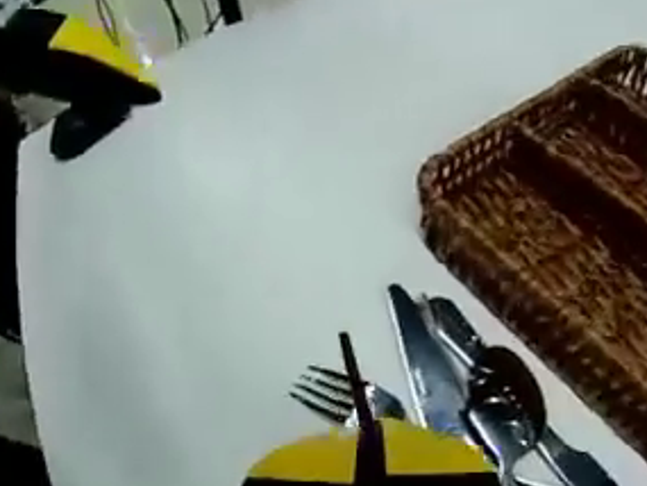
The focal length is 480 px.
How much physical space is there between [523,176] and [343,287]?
0.467 feet

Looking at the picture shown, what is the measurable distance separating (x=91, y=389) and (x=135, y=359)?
3.8cm

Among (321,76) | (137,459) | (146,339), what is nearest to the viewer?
(137,459)

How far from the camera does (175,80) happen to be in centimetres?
49.4

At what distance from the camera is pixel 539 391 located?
0.223 meters

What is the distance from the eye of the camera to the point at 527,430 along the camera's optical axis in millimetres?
211

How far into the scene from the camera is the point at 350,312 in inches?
11.14

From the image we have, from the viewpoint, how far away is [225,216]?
1.149 ft

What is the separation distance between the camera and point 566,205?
0.277 meters

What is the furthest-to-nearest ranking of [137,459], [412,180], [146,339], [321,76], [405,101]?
[321,76] > [405,101] > [412,180] > [146,339] > [137,459]

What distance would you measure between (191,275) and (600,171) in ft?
0.975

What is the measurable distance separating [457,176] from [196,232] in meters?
0.190

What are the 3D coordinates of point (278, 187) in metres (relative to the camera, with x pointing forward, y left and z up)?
(0.359, 0.034, 0.042)

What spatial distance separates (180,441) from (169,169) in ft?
0.777

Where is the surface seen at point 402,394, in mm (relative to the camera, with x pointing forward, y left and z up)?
(245, -41, -81)

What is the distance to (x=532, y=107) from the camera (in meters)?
0.291

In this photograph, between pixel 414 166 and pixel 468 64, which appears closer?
pixel 414 166

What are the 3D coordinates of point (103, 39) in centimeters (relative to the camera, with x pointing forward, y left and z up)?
(15.3, 8.3, 7.3)

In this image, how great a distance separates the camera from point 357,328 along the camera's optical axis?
0.275 metres

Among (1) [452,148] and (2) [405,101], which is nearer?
(1) [452,148]

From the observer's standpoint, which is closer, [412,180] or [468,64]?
[412,180]

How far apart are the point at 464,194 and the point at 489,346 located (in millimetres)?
109

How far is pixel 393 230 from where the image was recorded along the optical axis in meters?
0.312
